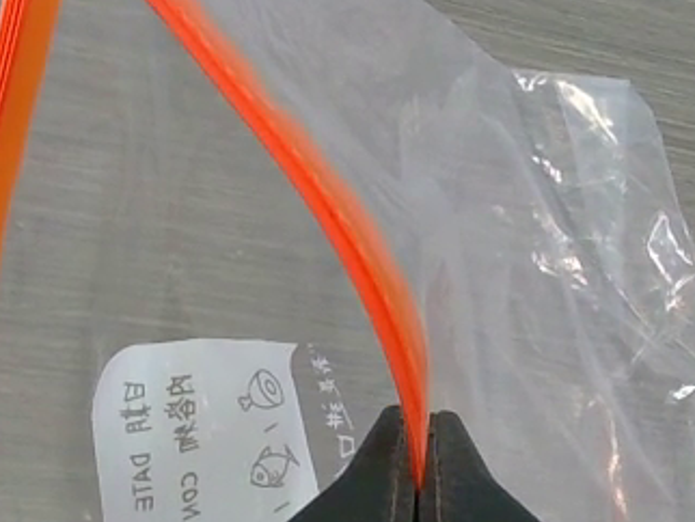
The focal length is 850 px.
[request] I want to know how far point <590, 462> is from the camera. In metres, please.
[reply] Looks like 0.308m.
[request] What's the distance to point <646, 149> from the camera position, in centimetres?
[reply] I'd say 35.7cm.
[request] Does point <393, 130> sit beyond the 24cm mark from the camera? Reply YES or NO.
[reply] YES
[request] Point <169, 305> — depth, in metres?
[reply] Around 0.307m.
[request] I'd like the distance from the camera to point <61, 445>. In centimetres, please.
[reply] I'd estimate 28.8cm.
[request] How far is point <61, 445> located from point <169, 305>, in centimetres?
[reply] Approximately 5.9cm.
